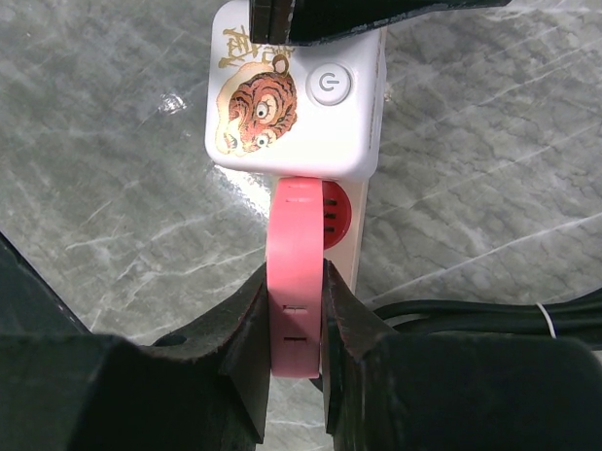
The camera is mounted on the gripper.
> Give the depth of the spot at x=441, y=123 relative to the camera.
0.197 metres
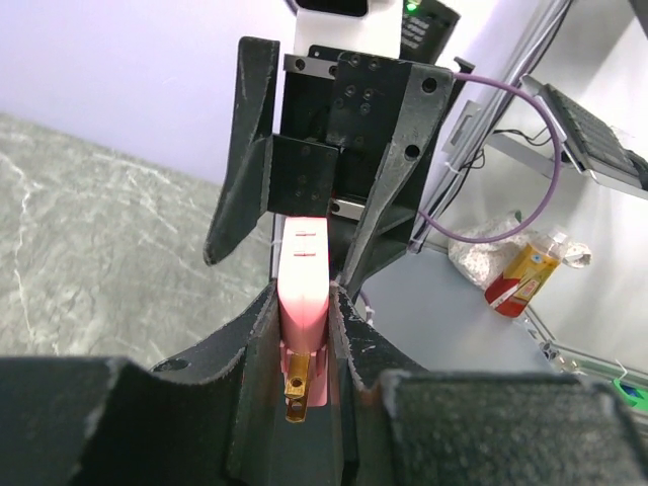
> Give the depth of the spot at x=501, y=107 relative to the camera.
0.684 metres
